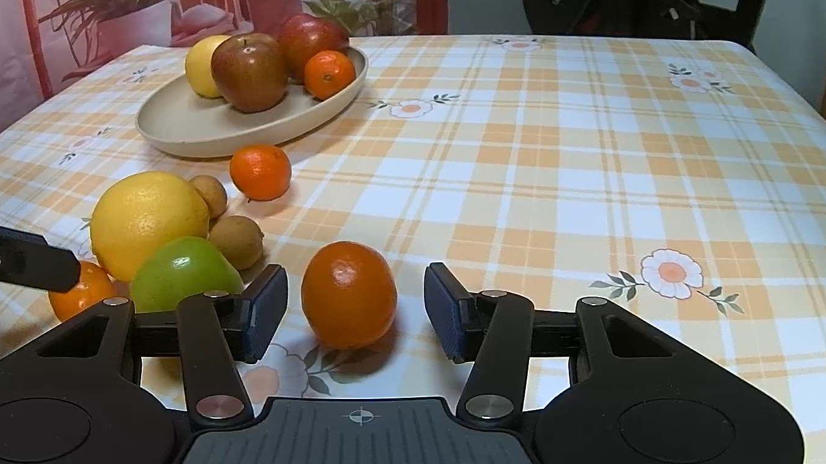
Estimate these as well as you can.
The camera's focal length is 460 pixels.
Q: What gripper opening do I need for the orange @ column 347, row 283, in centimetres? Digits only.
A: 3.0
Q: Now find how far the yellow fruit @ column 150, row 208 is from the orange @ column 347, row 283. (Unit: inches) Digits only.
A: 4.4
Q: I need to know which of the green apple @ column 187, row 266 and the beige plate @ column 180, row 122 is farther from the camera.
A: beige plate
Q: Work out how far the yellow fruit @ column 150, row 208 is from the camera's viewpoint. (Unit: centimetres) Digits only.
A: 19.3
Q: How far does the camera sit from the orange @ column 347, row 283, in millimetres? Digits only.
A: 132
